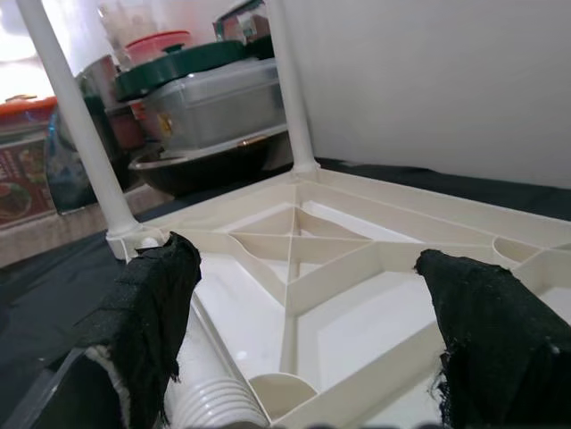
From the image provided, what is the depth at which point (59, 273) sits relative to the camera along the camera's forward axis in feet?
1.750

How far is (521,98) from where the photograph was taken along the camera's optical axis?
0.453 m

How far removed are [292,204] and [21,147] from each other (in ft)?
2.340

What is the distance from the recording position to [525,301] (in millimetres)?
68

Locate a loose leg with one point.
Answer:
[210,380]

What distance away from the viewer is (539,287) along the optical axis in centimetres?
24.3

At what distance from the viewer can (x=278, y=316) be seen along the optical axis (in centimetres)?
29.0

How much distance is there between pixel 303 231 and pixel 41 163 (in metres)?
0.759

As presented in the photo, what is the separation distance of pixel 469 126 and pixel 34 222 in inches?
37.62

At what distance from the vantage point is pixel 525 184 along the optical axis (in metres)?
0.468

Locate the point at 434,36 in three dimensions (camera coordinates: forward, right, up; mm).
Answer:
(518, 207, 255)

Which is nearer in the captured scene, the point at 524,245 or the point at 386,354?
the point at 386,354

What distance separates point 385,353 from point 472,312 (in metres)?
0.106

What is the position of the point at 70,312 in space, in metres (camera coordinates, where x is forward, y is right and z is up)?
(0.419, -0.253, -0.114)

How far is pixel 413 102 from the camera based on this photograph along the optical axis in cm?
58.2

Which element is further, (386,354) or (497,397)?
(386,354)

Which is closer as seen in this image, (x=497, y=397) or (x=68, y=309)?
(x=497, y=397)

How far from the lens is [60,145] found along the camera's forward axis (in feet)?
2.880
